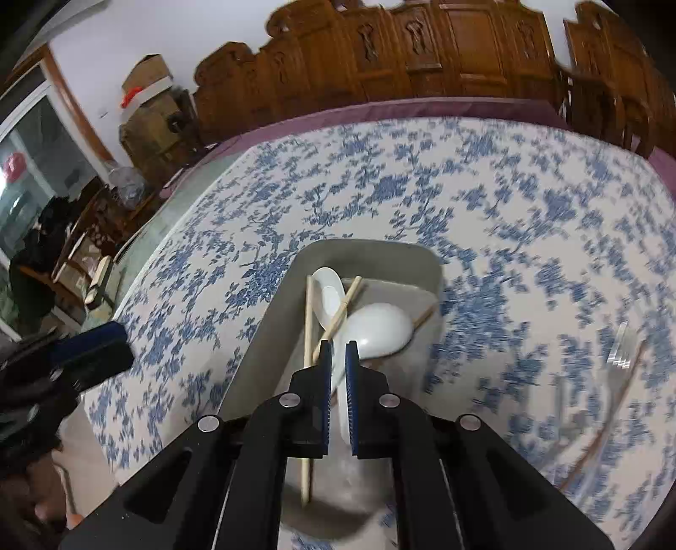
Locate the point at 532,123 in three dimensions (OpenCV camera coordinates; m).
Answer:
(0.628, -0.518, 0.530)

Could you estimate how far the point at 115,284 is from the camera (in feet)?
1.589

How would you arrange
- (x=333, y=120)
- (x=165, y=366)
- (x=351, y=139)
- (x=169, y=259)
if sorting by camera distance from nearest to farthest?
1. (x=165, y=366)
2. (x=169, y=259)
3. (x=351, y=139)
4. (x=333, y=120)

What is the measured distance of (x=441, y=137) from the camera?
0.377m

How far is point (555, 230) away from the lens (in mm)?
205

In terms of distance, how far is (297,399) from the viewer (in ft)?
0.259

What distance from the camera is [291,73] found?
1.002 meters

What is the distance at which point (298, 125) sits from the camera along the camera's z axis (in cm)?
102.6

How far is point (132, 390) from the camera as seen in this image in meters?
0.268

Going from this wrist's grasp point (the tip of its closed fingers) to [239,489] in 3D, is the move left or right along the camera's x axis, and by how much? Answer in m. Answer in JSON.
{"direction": "left", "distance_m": 0.023}

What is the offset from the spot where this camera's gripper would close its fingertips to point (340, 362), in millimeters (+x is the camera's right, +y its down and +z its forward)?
(2, 21, 61)

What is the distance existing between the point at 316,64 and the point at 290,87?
20.4 cm

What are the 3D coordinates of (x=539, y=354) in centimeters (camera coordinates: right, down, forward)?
(15.9, 5.4, 15.3)

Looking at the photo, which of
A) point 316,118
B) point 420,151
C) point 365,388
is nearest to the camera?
point 365,388

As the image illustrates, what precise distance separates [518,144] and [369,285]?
371mm

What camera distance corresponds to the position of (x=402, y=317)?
192mm

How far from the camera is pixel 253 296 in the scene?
0.290 metres

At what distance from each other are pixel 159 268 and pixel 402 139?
523mm

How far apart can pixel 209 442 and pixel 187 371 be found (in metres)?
0.251

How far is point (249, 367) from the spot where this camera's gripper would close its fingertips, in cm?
8.8

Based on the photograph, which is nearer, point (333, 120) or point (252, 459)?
point (252, 459)

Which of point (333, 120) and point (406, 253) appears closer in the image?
point (406, 253)

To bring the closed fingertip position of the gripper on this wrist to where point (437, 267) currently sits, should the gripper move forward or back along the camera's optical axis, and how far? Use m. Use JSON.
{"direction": "forward", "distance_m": 0.045}

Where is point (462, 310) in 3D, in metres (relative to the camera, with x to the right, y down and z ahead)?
(0.106, 0.021, 0.200)

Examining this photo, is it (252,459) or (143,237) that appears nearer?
(252,459)

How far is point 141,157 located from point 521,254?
212.5cm

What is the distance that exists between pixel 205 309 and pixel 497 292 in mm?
330
